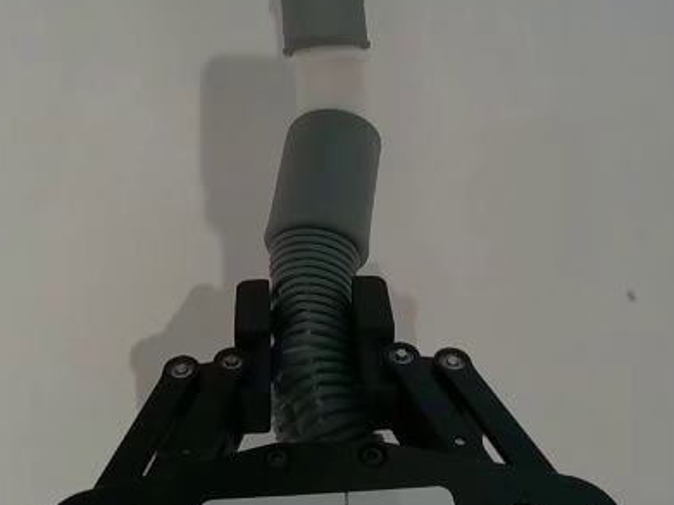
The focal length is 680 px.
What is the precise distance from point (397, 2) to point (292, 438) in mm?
164

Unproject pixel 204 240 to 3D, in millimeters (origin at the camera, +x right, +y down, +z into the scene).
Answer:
(-40, -4, 203)

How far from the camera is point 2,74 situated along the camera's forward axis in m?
0.187

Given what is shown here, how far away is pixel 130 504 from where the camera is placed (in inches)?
4.17

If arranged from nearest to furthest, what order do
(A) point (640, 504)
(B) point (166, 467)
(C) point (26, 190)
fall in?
(B) point (166, 467) → (C) point (26, 190) → (A) point (640, 504)

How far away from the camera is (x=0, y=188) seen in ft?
0.600

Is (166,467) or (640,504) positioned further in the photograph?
(640,504)

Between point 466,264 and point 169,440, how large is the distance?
13.7 cm

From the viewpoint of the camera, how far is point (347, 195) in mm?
172

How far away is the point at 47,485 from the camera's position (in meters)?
0.189

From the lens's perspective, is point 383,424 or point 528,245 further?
point 528,245

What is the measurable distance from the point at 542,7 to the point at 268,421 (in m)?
0.202

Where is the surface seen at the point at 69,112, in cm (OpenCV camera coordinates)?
(-7.8, -4.1, 19.2)

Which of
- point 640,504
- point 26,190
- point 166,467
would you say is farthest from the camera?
point 640,504

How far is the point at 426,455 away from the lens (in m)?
0.116

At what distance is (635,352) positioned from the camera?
0.264 m

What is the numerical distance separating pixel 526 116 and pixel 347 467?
18.3 cm

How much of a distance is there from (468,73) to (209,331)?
134 millimetres

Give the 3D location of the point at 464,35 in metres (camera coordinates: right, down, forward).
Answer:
(0.047, -0.081, 0.253)

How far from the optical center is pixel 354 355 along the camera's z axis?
15.7 cm

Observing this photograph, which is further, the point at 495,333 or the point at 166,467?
the point at 495,333

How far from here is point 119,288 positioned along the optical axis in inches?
7.60

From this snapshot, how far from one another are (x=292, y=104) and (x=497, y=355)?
112 mm
